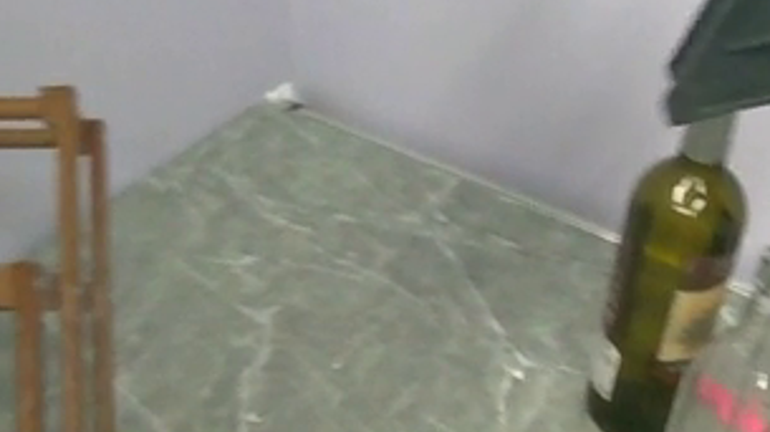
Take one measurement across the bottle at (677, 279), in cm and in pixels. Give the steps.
True size: about 7.2 cm
Endpoints: (614, 264), (726, 292)
Size in pixels = sqrt((726 - 614)^2 + (292 - 264)^2) = 115 px
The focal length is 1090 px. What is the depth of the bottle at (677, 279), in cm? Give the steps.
Distance from the camera = focal length * true size / size in pixels = 1090 * 7.2 / 115 = 68.2 cm
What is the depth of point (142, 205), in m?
0.914
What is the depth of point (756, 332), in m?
0.557
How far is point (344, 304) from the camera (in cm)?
84.7
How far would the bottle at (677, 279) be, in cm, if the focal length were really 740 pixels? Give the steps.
Distance from the camera = focal length * true size / size in pixels = 740 * 7.2 / 115 = 46.3 cm
